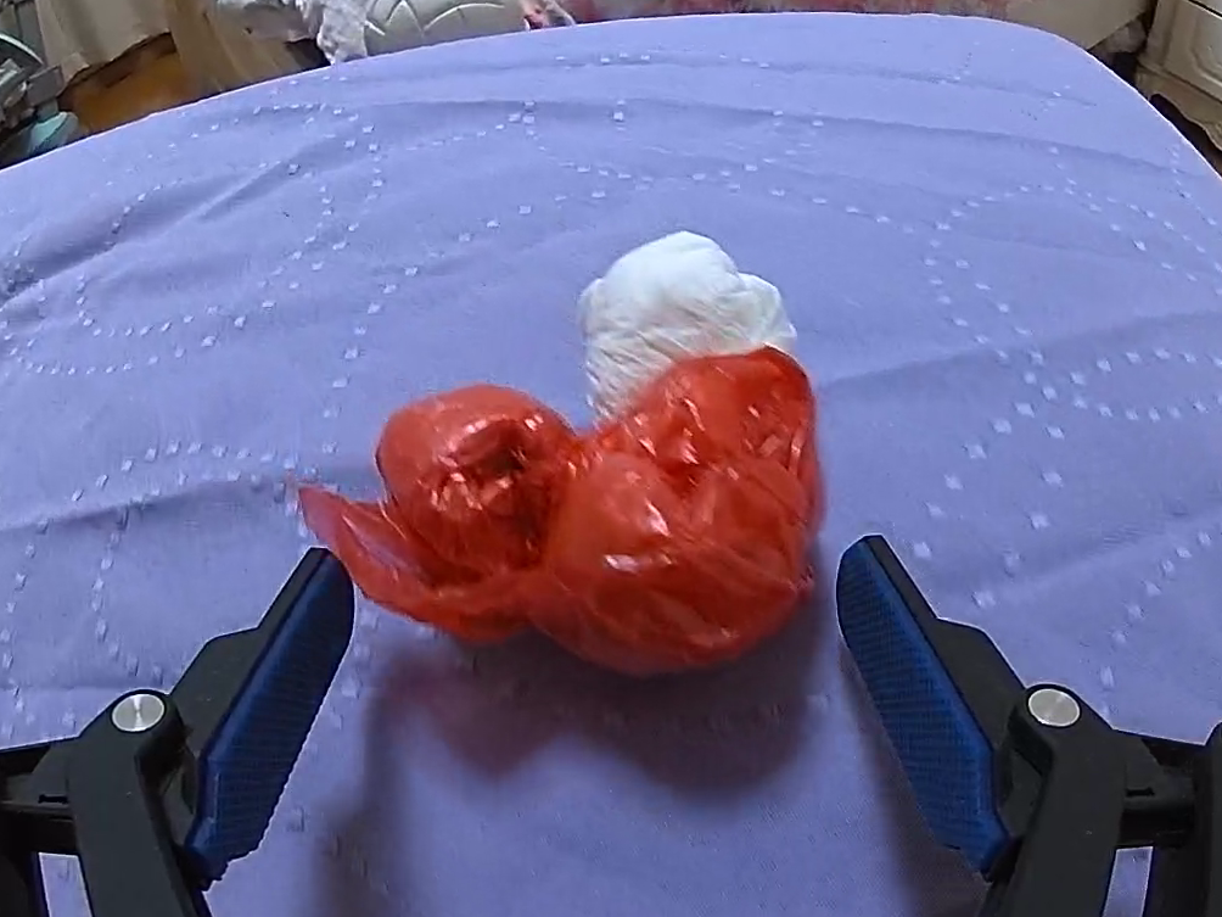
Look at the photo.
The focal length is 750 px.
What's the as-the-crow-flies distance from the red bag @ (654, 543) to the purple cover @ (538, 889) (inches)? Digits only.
2.5
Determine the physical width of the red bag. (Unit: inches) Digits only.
1.5
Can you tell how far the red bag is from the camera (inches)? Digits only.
3.6
